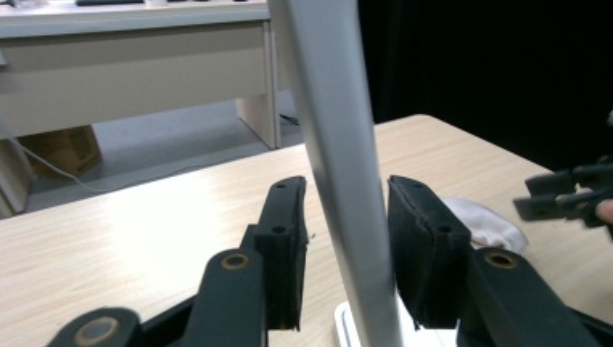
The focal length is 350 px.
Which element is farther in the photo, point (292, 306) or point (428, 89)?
point (428, 89)

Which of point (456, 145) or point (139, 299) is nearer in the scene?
point (139, 299)

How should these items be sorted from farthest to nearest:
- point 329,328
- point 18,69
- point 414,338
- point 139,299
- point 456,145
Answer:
point 18,69 > point 456,145 > point 139,299 > point 329,328 > point 414,338

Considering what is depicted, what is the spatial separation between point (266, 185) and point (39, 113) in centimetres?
136.6

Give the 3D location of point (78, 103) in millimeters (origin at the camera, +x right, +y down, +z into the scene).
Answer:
(-929, -285, 1442)

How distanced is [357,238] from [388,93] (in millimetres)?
1600

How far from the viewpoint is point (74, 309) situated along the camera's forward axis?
0.324m

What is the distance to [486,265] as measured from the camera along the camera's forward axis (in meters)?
0.066

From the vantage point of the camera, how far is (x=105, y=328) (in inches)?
2.07

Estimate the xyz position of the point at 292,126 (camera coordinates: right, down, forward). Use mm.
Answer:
(-88, -298, 2204)

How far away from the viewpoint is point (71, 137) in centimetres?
167.8

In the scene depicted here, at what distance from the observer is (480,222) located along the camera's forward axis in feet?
1.304

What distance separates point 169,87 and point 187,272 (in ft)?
4.551

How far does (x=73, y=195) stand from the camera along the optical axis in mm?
1617

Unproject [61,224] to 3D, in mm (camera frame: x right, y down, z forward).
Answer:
(-298, 62, 430)

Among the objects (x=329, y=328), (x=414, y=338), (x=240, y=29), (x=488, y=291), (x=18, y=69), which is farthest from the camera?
(x=240, y=29)

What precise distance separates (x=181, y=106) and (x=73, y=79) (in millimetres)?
419

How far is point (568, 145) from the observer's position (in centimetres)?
106.6

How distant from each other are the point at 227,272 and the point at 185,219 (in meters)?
0.396

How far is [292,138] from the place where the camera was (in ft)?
6.769

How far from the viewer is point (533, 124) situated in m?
1.146

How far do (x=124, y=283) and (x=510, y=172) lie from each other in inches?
21.15

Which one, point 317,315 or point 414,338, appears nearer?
point 414,338
